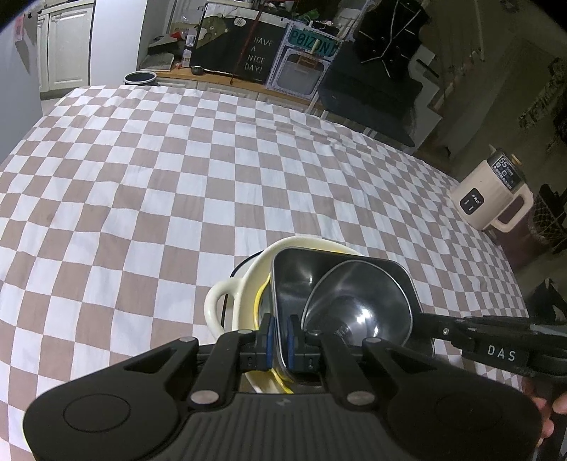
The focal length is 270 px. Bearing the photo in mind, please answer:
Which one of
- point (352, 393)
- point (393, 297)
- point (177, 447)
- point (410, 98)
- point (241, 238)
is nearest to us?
point (177, 447)

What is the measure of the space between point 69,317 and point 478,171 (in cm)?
84.6

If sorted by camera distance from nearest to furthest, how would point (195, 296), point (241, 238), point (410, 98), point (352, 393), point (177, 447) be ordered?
point (177, 447) < point (352, 393) < point (195, 296) < point (241, 238) < point (410, 98)

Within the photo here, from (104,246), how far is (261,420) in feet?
0.867

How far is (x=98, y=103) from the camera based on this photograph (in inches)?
13.72

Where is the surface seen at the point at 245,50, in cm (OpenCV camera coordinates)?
(-27.4, -152.1, 148.0)

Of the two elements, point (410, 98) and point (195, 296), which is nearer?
point (195, 296)

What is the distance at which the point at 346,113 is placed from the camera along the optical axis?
62.38 inches

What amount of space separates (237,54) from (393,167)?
1708 mm

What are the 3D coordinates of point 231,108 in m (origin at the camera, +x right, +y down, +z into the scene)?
(-0.101, -0.296, 0.457)

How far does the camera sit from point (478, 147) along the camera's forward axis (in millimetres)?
2166

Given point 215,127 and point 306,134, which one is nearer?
point 215,127

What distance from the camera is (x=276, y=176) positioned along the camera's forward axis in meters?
0.387

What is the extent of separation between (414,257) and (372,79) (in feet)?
6.147

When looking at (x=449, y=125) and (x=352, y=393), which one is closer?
(x=352, y=393)

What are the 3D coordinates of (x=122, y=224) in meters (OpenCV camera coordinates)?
(-0.179, -0.038, 0.256)

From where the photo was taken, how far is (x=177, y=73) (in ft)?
4.931

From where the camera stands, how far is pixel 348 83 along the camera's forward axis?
1.639 meters

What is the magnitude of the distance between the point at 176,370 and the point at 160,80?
216.9 centimetres

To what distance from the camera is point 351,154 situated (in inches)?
20.10

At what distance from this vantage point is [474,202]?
549 millimetres

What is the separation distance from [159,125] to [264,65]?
174.0 cm

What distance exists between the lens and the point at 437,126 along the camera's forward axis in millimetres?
2076
